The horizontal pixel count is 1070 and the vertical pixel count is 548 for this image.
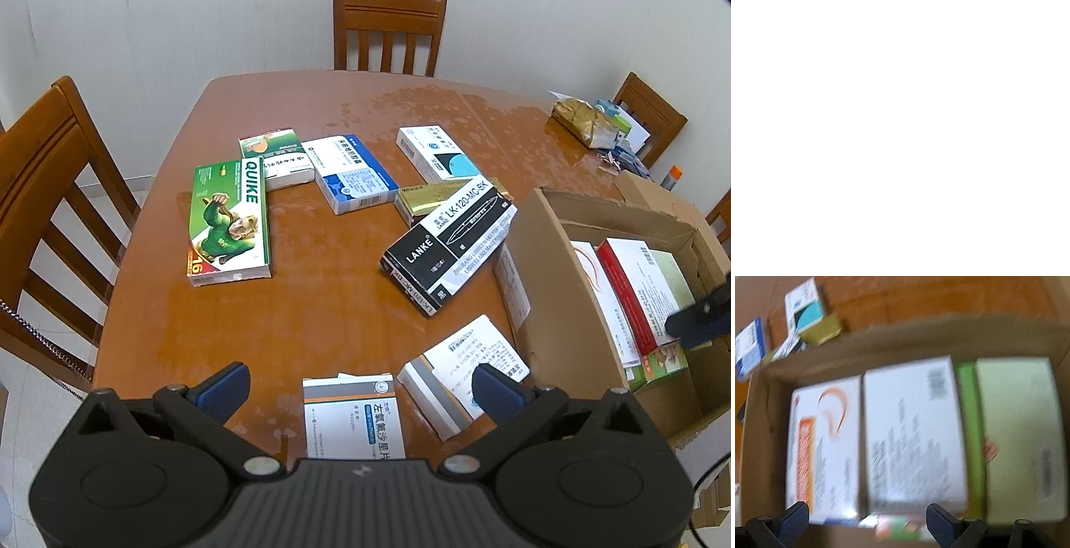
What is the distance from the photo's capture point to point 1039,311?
260 mm

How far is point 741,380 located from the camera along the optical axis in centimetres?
33.6

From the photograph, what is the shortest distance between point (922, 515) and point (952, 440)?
5.8 cm

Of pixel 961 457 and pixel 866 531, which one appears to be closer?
pixel 961 457

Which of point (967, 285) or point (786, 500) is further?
point (967, 285)

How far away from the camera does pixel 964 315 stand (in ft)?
0.515

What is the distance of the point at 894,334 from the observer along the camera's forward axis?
0.583 feet

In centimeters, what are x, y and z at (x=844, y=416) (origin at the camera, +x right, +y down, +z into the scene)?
(-5.2, 0.4, 21.3)

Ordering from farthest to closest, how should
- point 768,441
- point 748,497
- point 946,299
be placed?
point 946,299 > point 768,441 > point 748,497

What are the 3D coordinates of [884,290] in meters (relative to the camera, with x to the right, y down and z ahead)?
(-0.020, -0.181, 0.324)

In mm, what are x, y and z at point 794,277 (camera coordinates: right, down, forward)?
(-208, -292, 405)

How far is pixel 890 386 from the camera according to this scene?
0.634 feet

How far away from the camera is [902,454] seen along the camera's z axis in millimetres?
175

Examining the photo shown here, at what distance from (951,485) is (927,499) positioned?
1.9 cm

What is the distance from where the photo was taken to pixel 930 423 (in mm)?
176

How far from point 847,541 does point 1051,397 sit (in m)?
0.244

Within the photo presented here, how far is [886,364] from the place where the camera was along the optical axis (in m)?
0.212

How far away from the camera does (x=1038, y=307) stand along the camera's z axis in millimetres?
261

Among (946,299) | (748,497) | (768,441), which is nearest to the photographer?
(748,497)

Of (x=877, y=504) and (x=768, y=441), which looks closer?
(x=877, y=504)

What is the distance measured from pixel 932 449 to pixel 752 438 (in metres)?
0.157

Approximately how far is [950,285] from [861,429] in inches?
9.56

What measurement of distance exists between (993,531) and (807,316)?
0.349m
